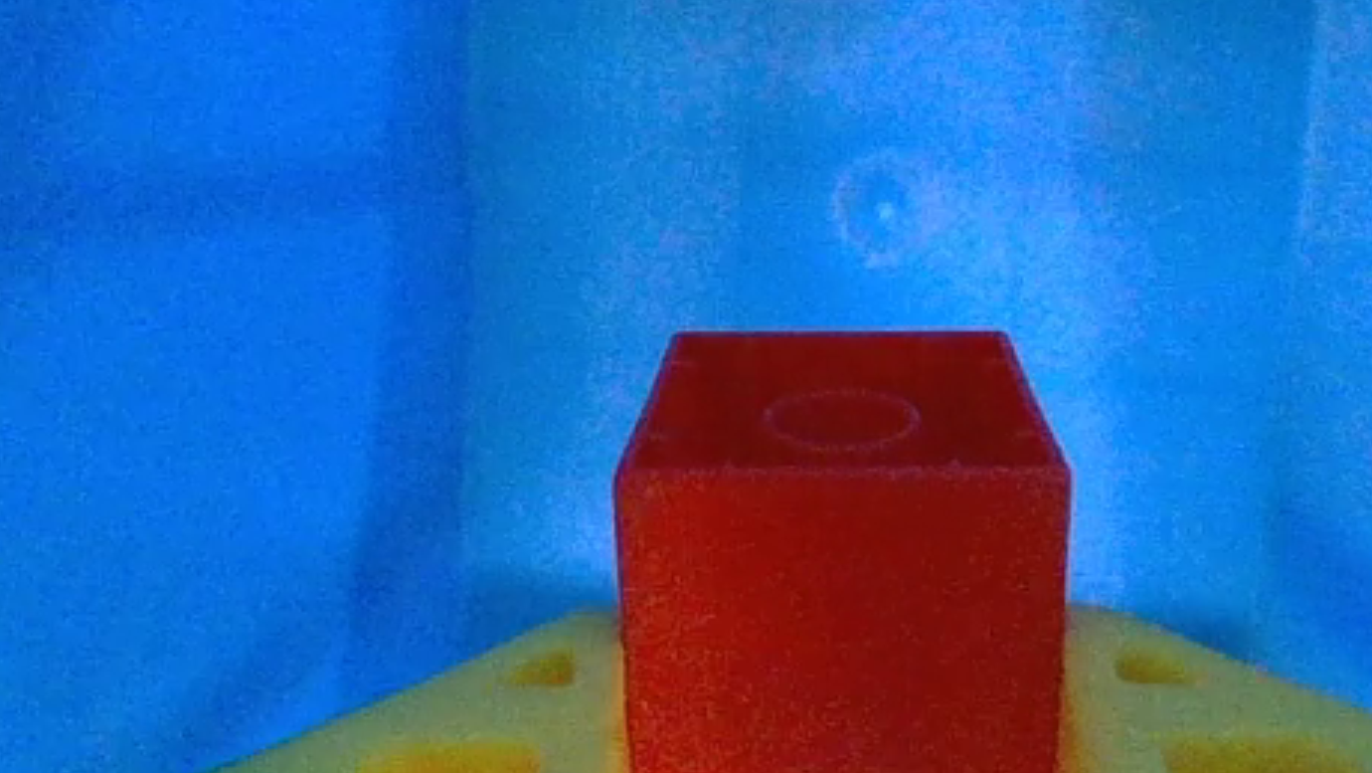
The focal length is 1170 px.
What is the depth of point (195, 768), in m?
0.104
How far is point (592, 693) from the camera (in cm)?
7.5
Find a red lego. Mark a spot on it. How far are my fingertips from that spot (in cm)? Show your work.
Where the fingertips would meet: pixel (848, 675), depth ~ 9.3 cm
Red lego: pixel (842, 505), depth ~ 7.5 cm
Forward = object depth - fingertip depth = 7.5 - 9.3 = -1.8 cm
Right of the fingertips ~ -0.1 cm
Down from the fingertips ~ -1.8 cm
Distance = sqrt(forward**2 + right**2 + down**2) = sqrt((-1.8)**2 + (-0.1)**2 + (-1.8)**2) = 2.5 cm
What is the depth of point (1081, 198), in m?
0.176
